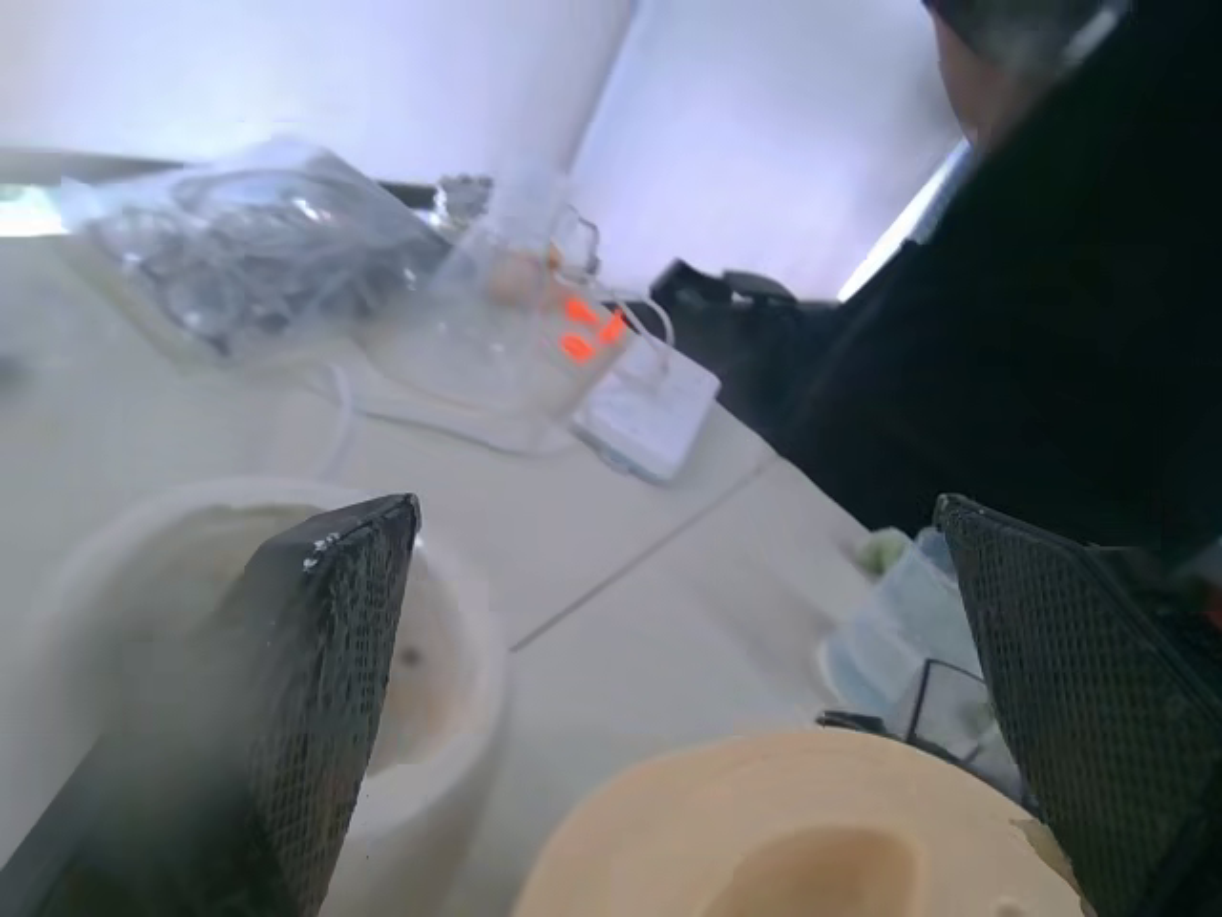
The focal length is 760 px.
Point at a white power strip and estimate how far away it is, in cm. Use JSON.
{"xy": [642, 415], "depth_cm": 57.3}
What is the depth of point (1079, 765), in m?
0.07
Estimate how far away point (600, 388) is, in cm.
57.5
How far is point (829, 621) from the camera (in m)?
0.54
